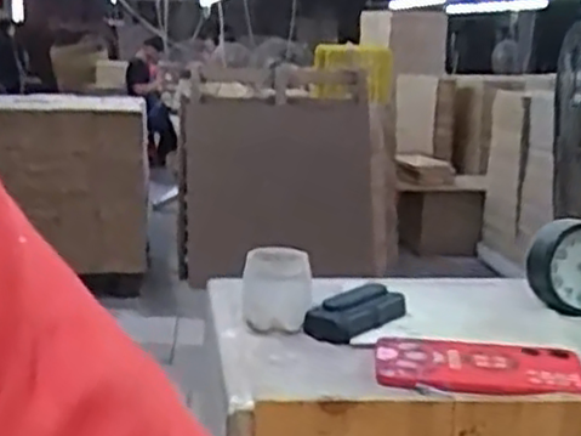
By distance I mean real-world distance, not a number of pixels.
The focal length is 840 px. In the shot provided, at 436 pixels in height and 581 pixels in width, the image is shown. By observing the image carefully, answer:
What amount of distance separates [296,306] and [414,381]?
25.9cm

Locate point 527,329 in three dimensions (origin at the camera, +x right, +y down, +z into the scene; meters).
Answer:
(0.237, 0.112, 0.859)

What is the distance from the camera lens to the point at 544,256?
0.866 m

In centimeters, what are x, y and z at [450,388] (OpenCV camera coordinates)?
(12.3, 13.1, 65.9)

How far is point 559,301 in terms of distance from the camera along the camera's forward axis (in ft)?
2.861

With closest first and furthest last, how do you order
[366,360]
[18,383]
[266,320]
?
[18,383] → [366,360] → [266,320]

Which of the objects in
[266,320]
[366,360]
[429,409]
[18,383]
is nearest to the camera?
[18,383]

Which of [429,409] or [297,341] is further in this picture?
[297,341]

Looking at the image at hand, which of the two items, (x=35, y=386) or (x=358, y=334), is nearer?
(x=35, y=386)

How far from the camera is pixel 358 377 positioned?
692 millimetres

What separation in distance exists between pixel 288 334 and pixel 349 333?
0.182 feet

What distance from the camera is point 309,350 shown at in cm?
74.3

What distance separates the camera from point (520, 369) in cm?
67.7

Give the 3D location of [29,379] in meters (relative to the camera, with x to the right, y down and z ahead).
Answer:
(-0.059, 0.036, 0.189)

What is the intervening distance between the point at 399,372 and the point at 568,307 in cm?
27.9

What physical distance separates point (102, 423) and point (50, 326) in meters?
0.026

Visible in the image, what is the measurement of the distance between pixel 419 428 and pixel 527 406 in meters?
0.081

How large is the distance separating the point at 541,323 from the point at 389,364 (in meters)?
0.253

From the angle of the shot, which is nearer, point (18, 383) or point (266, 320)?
point (18, 383)

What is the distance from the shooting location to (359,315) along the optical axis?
0.774m

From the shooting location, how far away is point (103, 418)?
0.200m

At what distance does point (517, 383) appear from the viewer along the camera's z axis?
25.76 inches

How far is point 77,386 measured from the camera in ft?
0.642
